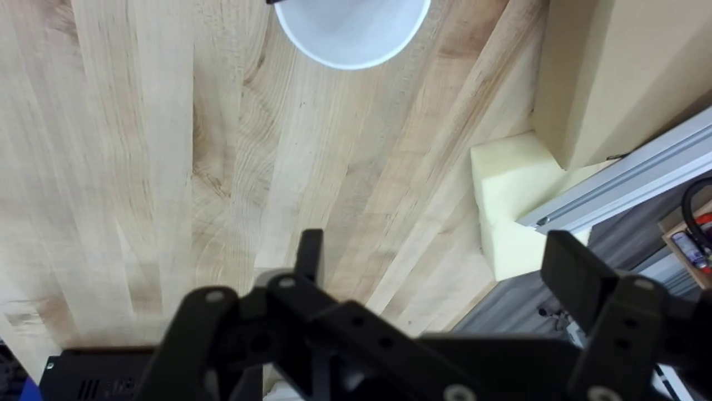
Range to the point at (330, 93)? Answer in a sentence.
The point at (330, 93) has a depth from the camera of 16.2 inches.
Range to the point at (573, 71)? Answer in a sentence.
The point at (573, 71) has a depth from the camera of 13.6 inches.
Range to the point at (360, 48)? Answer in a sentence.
The point at (360, 48) has a depth from the camera of 11.0 inches.
